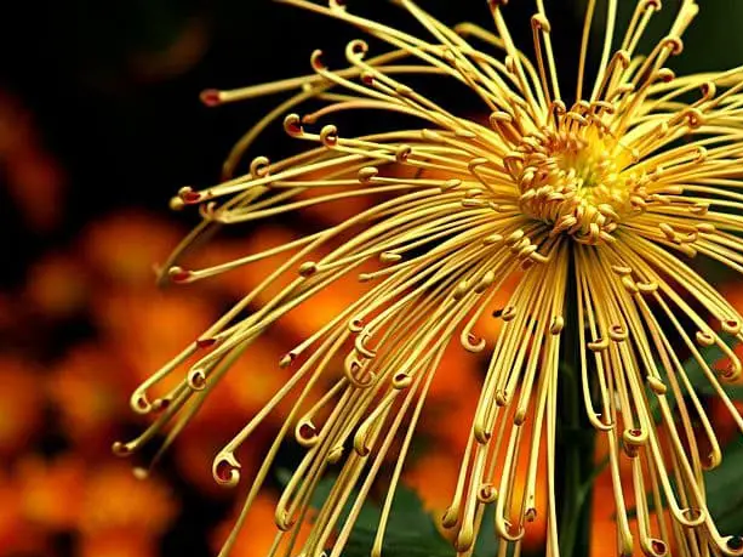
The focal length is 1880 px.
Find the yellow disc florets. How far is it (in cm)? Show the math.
Position in the image: (576, 182)
Edges: (518, 146), (630, 212)
Size in pixels = √((630 - 518)² + (212 - 146)²) = 130 px
Real size ≈ 2.7 cm
Distance from the camera = focal length × real size / size in pixels = 1880 × 2.7 / 130 = 39.0 cm
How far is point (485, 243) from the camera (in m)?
0.382
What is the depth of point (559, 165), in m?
0.390
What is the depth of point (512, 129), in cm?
39.4
